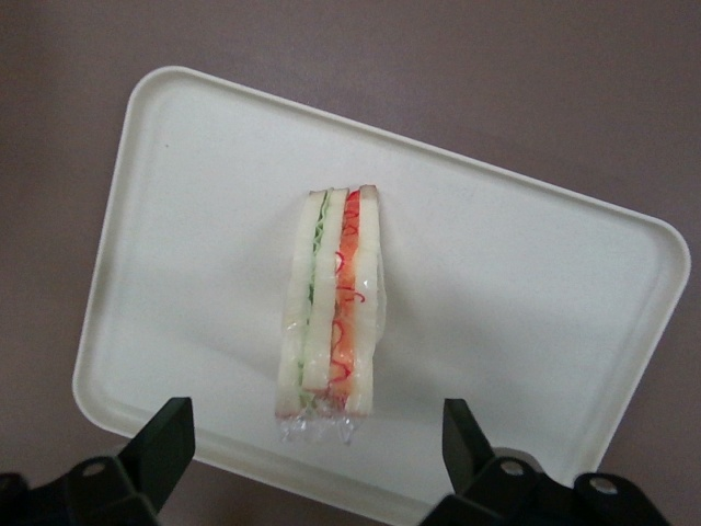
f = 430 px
Checking: how far is the tray at (x=515, y=295) from my camera right now? Measure in mm. Leave out the unit. Answer: 285
Range to the spot at (x=670, y=390)? Measure in mm. Leave out the unit. Answer: 289
What depth would a depth sensor at the camera report for the spot at (x=372, y=240)? Measure in mm. Leave out the unit. Answer: 248
what's the real distance the tray at (x=515, y=295) to the spot at (x=359, y=186)
Measure in mm. Leave out the unit. Answer: 127
For this image, determine the depth of the spot at (x=532, y=439). Measure in mm. Leave out the unit. Answer: 301
